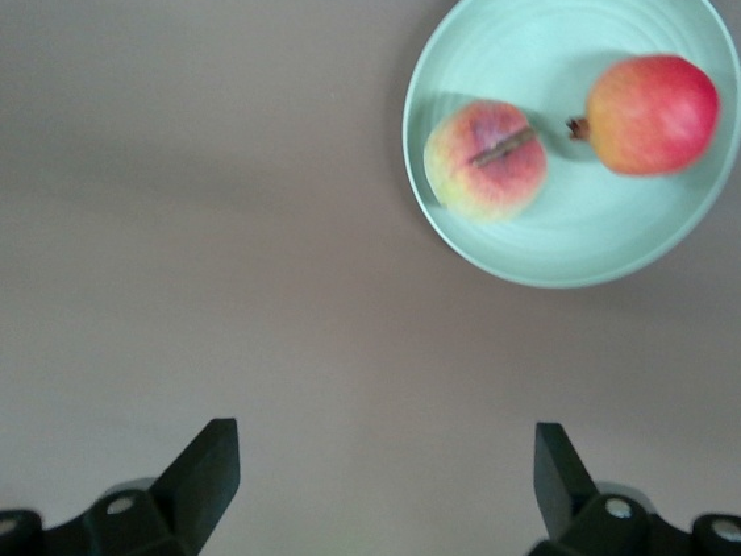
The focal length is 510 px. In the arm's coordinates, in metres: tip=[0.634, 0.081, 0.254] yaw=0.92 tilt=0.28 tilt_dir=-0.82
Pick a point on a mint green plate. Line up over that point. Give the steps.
Mint green plate: pixel (554, 24)
Where the gripper would land: (420, 214)
Gap right in the picture ≈ 0.090 m
Gap up in the picture ≈ 0.126 m
Picture right, in the arm's axes = (cos(yaw), sin(yaw)) = (cos(0.92), sin(0.92)) = (0.606, 0.796)
Picture up, in the arm's axes = (-sin(yaw), cos(yaw)) = (-0.796, 0.606)
Move = gap right × picture right + gap up × picture up = 0.090 × (0.606, 0.796) + 0.126 × (-0.796, 0.606) = (-0.046, 0.148) m
Target = tip + move = (0.634, 0.081) + (-0.046, 0.148) = (0.588, 0.229) m
Length of the move = √((-0.046)² + 0.148²) = 0.155 m
Lined up already (within 0.02 m)? 0.155 ≥ 0.02, so no
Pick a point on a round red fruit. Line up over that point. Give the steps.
Round red fruit: pixel (656, 113)
Where the gripper would land: (420, 214)
Gap right in the picture ≈ 0.137 m
Gap up in the picture ≈ 0.077 m
Picture right, in the arm's axes = (cos(yaw), sin(yaw)) = (cos(0.92), sin(0.92)) = (0.606, 0.796)
Picture up, in the arm's axes = (-sin(yaw), cos(yaw)) = (-0.796, 0.606)
Move = gap right × picture right + gap up × picture up = 0.137 × (0.606, 0.796) + 0.077 × (-0.796, 0.606) = (0.022, 0.156) m
Target = tip + move = (0.634, 0.081) + (0.022, 0.156) = (0.656, 0.237) m
Length of the move = √(0.022² + 0.156²) = 0.158 m
Lined up already (within 0.02 m)? 0.158 ≥ 0.02, so no
